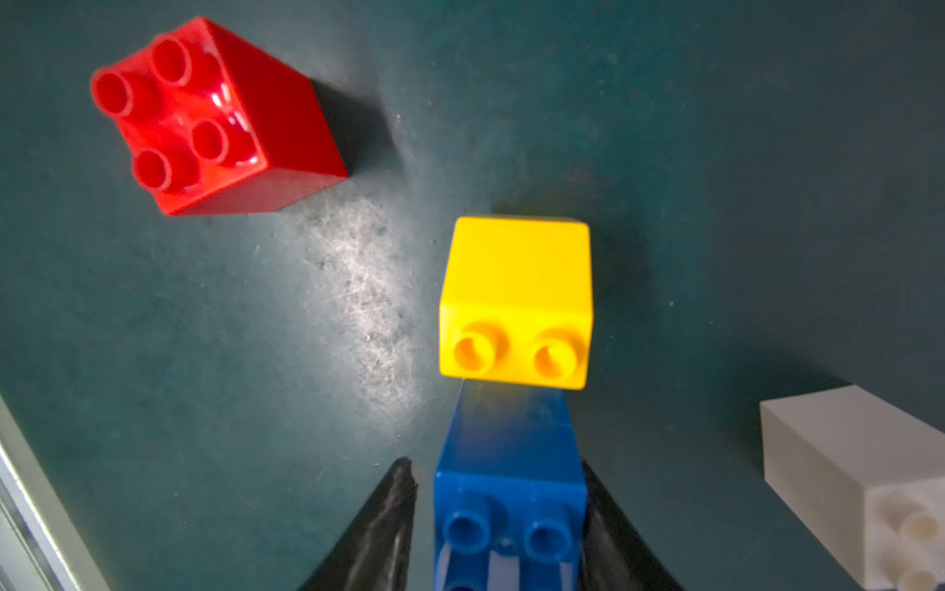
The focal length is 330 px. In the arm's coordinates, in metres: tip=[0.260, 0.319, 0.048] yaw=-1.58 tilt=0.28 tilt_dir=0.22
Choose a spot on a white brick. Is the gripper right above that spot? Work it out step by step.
White brick: pixel (859, 480)
Going straight down, the gripper lands at: (494, 411)
Error right in the image ~ 0.099 m
Error up in the image ~ 0.005 m, ignoring height (the point only appears below the landing spot because of the viewpoint)
Image right, in the arm's axes = (cos(yaw), sin(yaw)) = (cos(-1.58), sin(-1.58)) = (-0.009, -1.000)
Image up, in the arm's axes = (-sin(yaw), cos(yaw)) = (1.000, -0.009)
Move = error right * image right + error up * image up = 0.099 * (-0.009, -1.000) + 0.005 * (1.000, -0.009) = (0.004, -0.099) m
New position = tip + move = (0.260, 0.319) + (0.004, -0.099) = (0.264, 0.220) m
Length of the move = sqrt(0.004**2 + (-0.099)**2) = 0.099 m
Lined up (within 0.02 m)? 0.099 >= 0.02, so no
